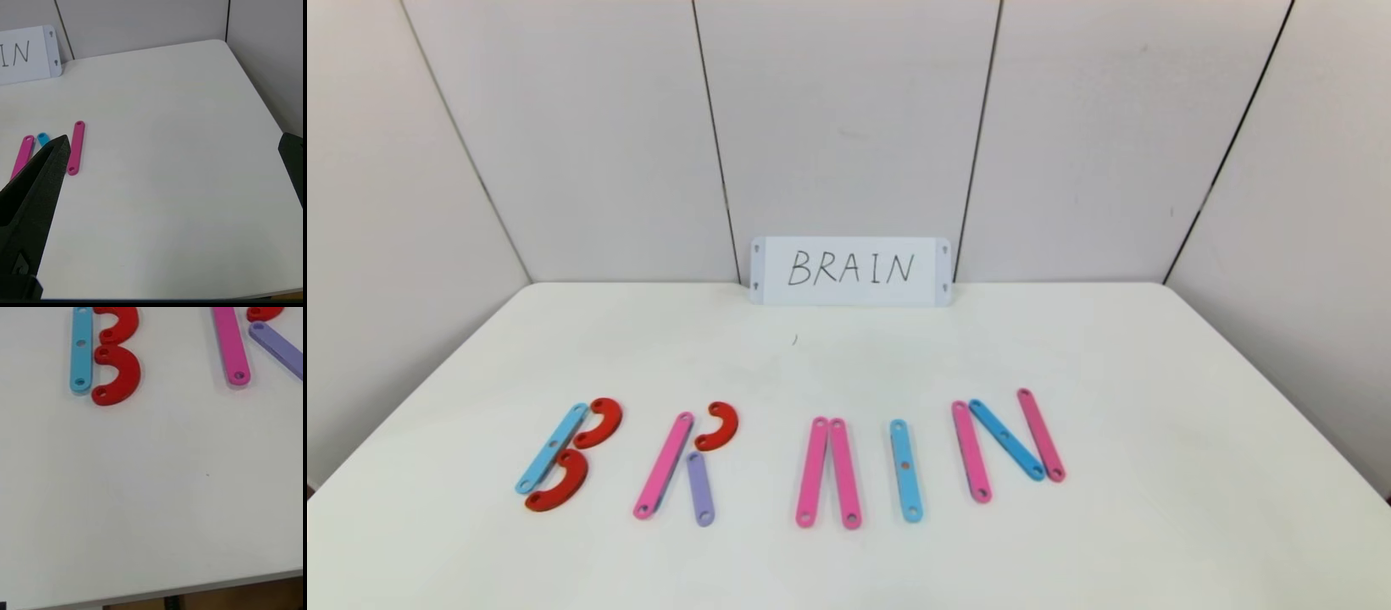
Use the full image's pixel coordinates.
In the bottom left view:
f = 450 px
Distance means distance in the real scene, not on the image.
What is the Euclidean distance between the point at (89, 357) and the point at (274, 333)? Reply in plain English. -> Estimated: 17.1 centimeters.
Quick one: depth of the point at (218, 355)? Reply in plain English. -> I'd say 41.6 centimeters.
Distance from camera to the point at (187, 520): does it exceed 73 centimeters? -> No
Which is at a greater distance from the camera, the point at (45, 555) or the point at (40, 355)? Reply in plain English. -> The point at (40, 355), it's more distant.
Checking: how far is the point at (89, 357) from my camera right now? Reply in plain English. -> I'd say 41.9 centimeters.
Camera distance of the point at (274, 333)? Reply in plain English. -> Roughly 41.5 centimeters from the viewpoint.
